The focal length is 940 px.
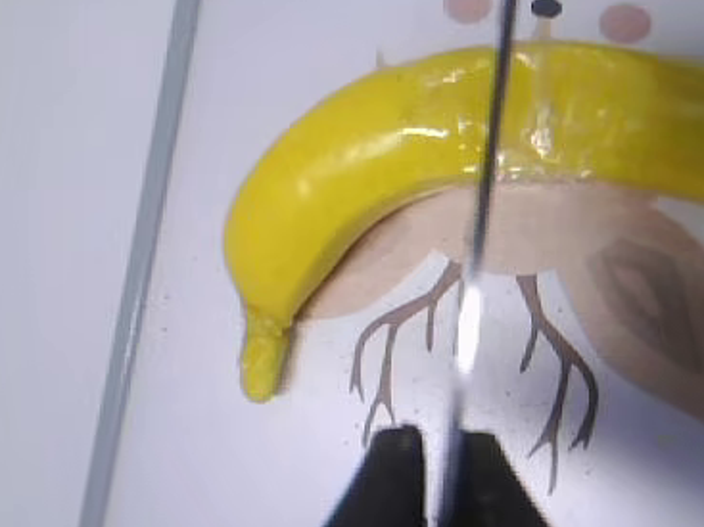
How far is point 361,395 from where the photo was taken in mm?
254

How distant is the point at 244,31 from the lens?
0.854 ft

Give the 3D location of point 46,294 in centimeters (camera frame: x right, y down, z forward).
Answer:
(-9.0, 0.9, 28.8)

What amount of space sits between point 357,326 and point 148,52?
9.8 cm

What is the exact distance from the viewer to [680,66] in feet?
0.72

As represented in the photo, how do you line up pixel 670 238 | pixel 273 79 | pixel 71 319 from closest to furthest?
pixel 670 238
pixel 273 79
pixel 71 319

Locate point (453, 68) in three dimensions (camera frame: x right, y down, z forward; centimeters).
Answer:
(2.5, -4.9, 23.3)

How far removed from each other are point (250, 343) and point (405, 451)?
0.14 m

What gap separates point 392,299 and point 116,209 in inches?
3.43

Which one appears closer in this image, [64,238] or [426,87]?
[426,87]

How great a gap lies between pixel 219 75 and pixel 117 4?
39 millimetres

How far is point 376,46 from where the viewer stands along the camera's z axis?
0.822 feet

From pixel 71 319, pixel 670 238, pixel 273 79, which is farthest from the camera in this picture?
pixel 71 319

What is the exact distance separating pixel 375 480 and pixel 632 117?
144mm

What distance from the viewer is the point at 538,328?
0.786 ft

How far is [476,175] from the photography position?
23.4cm

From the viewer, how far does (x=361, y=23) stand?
250 mm

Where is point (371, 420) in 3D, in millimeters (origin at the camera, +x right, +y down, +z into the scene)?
(5, 42, 253)

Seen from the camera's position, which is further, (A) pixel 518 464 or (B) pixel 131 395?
(B) pixel 131 395

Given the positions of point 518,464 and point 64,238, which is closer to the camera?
point 518,464

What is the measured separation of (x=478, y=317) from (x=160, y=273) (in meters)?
0.09

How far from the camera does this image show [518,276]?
24.2cm

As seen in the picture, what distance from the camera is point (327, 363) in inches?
10.15
